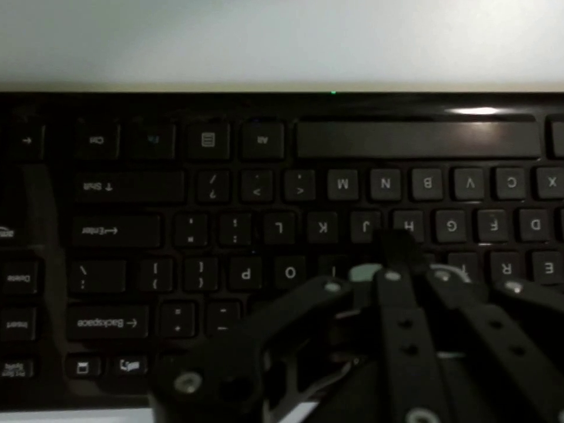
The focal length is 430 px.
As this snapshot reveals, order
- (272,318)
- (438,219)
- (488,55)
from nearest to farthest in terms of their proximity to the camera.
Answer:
(272,318) < (438,219) < (488,55)

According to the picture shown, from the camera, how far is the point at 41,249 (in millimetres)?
189

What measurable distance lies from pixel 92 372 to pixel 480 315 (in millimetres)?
155

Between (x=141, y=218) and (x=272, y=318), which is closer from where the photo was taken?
(x=272, y=318)

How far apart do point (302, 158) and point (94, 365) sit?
0.122 metres

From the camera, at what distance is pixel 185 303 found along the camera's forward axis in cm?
18.4

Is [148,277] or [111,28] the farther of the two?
[111,28]

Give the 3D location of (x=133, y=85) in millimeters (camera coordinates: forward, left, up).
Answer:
(210, 70, 60)

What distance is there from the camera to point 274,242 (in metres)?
0.185

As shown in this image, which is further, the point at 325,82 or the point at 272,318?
the point at 325,82

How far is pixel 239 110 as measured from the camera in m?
0.196

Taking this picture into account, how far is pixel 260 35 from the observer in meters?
0.210

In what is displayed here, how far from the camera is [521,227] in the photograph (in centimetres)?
18.3

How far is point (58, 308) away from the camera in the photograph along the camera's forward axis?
0.611 feet

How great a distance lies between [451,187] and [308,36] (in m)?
0.100

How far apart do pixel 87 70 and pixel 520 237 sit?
0.213 m

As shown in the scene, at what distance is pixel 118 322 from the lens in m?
0.184

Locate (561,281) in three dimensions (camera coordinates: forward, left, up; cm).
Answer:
(18.0, -12.2, -3.0)

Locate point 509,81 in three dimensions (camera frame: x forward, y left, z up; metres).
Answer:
(0.205, -0.112, 0.064)

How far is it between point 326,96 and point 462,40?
76 mm

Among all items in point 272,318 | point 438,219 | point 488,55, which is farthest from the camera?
point 488,55

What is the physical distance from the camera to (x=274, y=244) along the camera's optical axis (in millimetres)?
185

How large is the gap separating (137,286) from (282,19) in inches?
5.57
